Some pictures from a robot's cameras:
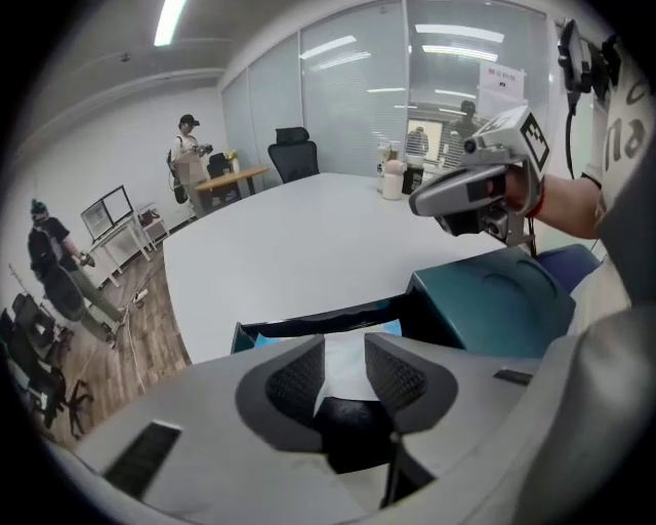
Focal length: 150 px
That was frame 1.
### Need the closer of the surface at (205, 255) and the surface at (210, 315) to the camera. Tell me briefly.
Should be the surface at (210, 315).

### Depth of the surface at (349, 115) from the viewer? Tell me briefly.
41.9 in from the camera.

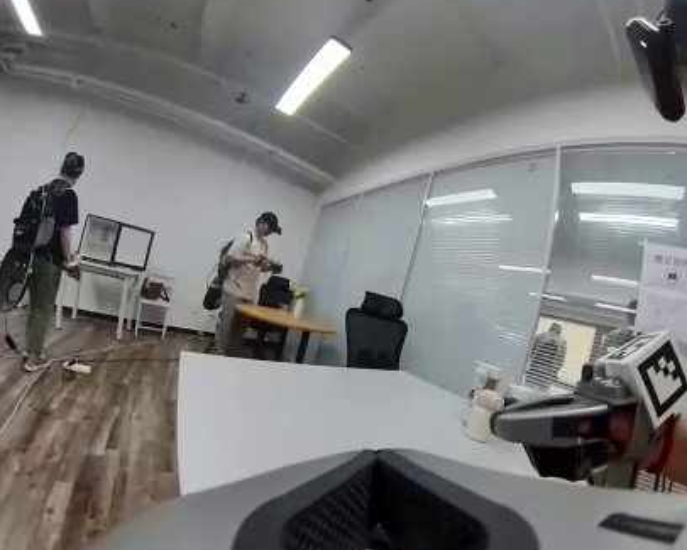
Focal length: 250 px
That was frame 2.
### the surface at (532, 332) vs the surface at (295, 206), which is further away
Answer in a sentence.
The surface at (295, 206), it's more distant.

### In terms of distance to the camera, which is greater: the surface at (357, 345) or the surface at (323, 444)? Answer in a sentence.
The surface at (357, 345) is deeper.

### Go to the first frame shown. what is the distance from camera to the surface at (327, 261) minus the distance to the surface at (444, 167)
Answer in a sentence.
Depth difference is -25.6 in.

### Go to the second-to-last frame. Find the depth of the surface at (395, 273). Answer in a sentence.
I'd say 9.7 in.

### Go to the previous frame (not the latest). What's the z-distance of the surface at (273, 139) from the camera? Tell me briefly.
About 64.9 in from the camera.

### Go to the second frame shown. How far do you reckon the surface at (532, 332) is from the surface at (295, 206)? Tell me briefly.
approx 139.9 in

